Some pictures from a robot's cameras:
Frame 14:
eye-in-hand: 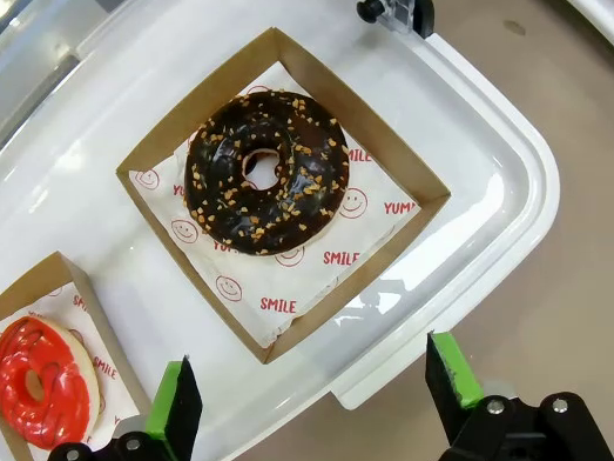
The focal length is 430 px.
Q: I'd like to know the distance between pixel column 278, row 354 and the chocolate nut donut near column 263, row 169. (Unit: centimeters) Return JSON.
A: {"value_cm": 10.8}
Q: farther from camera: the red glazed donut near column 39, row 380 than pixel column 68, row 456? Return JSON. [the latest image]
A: {"value": true}
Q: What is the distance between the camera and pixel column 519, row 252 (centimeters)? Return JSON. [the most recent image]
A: {"value_cm": 20.9}
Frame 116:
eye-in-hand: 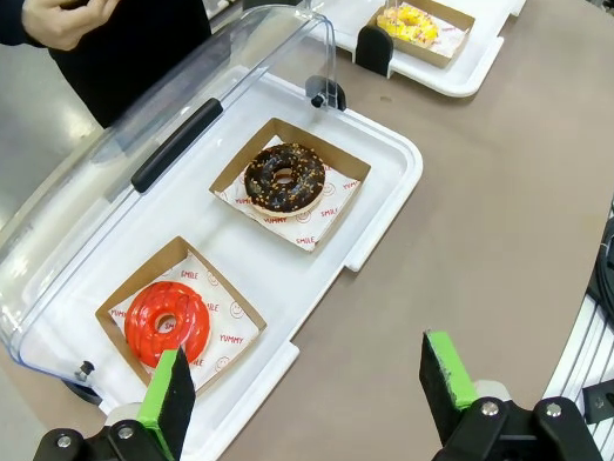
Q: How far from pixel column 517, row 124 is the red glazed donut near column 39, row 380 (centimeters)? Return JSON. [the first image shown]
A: {"value_cm": 33.8}
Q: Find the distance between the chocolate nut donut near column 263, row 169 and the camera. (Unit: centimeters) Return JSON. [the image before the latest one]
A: {"value_cm": 25.2}
